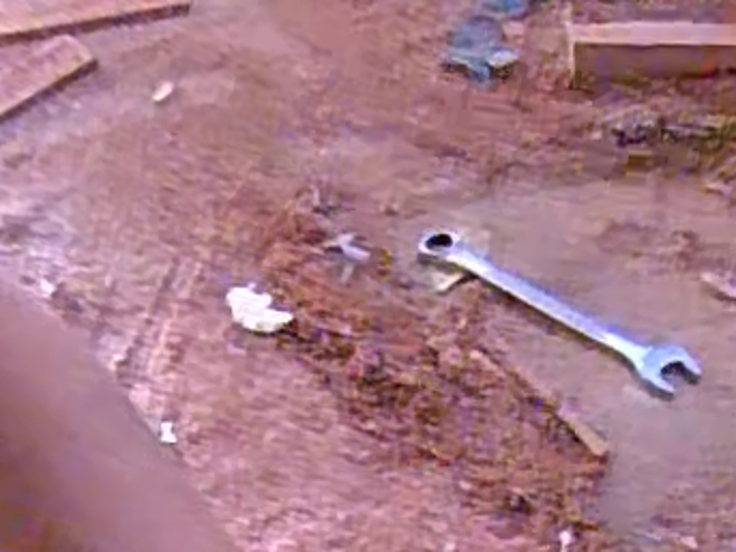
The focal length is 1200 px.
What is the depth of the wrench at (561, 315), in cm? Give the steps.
Edge pixels: (417, 245), (695, 384)
Actual size across the line of sight ≈ 19.2 cm
Apparent size = √((695 − 417)² + (384 − 245)²) = 311 px
Distance = focal length × actual size ÷ apparent size = 1200 × 19.2 ÷ 311 = 74.1 cm
